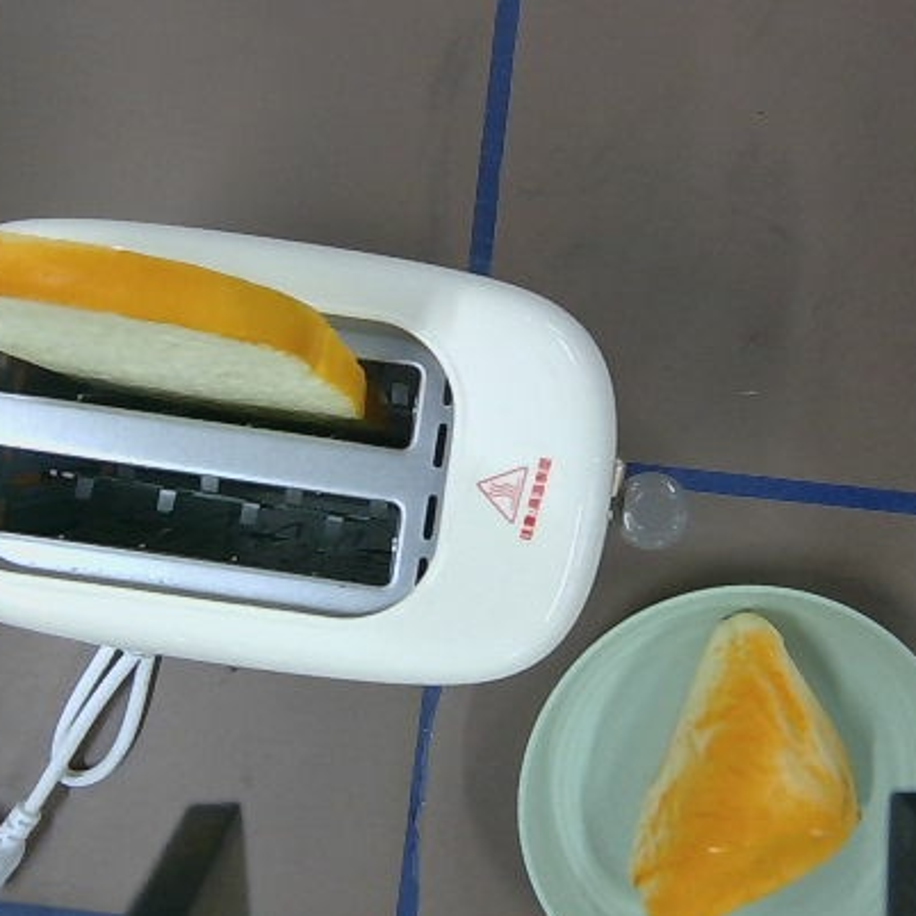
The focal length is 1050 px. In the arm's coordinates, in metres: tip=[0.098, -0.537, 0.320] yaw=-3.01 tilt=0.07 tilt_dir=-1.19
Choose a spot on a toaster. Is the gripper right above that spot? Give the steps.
Toaster: at (418, 541)
Going straight down, the gripper lands at: (533, 621)
Gap right in the image ≈ -0.034 m
Gap up in the image ≈ 0.024 m
Image right, in the arm's axes = (cos(yaw), sin(yaw)) = (cos(-3.01), sin(-3.01)) = (-0.991, -0.131)
Image up, in the arm's axes = (-sin(yaw), cos(yaw)) = (0.131, -0.991)
Move = gap right × image right + gap up × image up = -0.034 × (-0.991, -0.131) + 0.024 × (0.131, -0.991) = (0.037, -0.019) m
New position = tip + move = (0.098, -0.537) + (0.037, -0.019) = (0.135, -0.556) m
Length of the move = √(0.037² + (-0.019)²) = 0.042 m
Lined up (within 0.02 m)? 0.042 ≥ 0.02, so no
